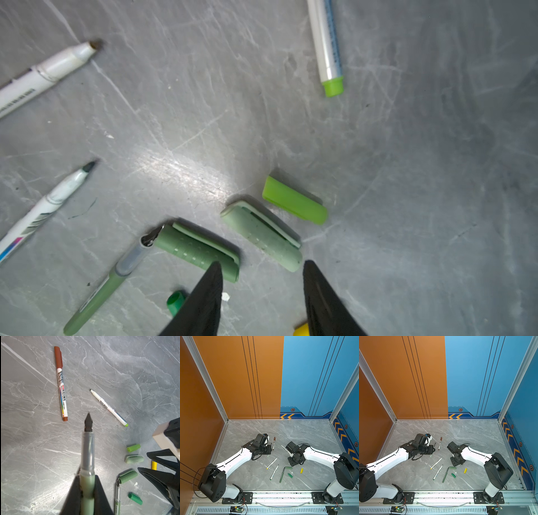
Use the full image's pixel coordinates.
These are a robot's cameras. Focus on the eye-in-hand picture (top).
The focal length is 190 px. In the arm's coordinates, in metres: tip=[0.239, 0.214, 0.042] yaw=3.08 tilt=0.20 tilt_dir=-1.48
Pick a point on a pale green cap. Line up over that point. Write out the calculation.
Pale green cap: at (262, 235)
Going straight down, the gripper lands at: (265, 239)
Offset right in the picture ≈ -0.001 m
Offset up in the picture ≈ 0.002 m
Picture right, in the arm's axes = (cos(yaw), sin(yaw)) = (cos(3.08), sin(3.08)) = (-0.998, 0.062)
Picture up, in the arm's axes = (-sin(yaw), cos(yaw)) = (-0.062, -0.998)
Move = offset right * picture right + offset up * picture up = -0.001 * (-0.998, 0.062) + 0.002 * (-0.062, -0.998) = (0.001, -0.002) m
Goal = tip + move = (0.239, 0.214) + (0.001, -0.002) = (0.240, 0.212) m
Distance to move = sqrt(0.001^2 + (-0.002)^2) = 0.002 m
Lined up before moving (within 0.02 m)? 0.002 < 0.02, so yes
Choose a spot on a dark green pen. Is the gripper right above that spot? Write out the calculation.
Dark green pen: at (96, 297)
Going straight down, the gripper lands at: (265, 239)
Offset right in the picture ≈ -0.118 m
Offset up in the picture ≈ -0.046 m
Picture right, in the arm's axes = (cos(yaw), sin(yaw)) = (cos(3.08), sin(3.08)) = (-0.998, 0.062)
Picture up, in the arm's axes = (-sin(yaw), cos(yaw)) = (-0.062, -0.998)
Move = offset right * picture right + offset up * picture up = -0.118 * (-0.998, 0.062) + (-0.046) * (-0.062, -0.998) = (0.121, 0.039) m
Goal = tip + move = (0.239, 0.214) + (0.121, 0.039) = (0.360, 0.253) m
Distance to move = sqrt(0.121^2 + 0.039^2) = 0.127 m
Lined up (within 0.02 m)? 0.127 >= 0.02, so no
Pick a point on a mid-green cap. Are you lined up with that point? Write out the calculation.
Mid-green cap: at (198, 249)
Going straight down, the gripper lands at: (265, 239)
Offset right in the picture ≈ -0.043 m
Offset up in the picture ≈ -0.008 m
Picture right, in the arm's axes = (cos(yaw), sin(yaw)) = (cos(3.08), sin(3.08)) = (-0.998, 0.062)
Picture up, in the arm's axes = (-sin(yaw), cos(yaw)) = (-0.062, -0.998)
Move = offset right * picture right + offset up * picture up = -0.043 * (-0.998, 0.062) + (-0.008) * (-0.062, -0.998) = (0.043, 0.005) m
Goal = tip + move = (0.239, 0.214) + (0.043, 0.005) = (0.282, 0.219) m
Distance to move = sqrt(0.043^2 + 0.005^2) = 0.043 m
Lined up (within 0.02 m)? 0.043 >= 0.02, so no
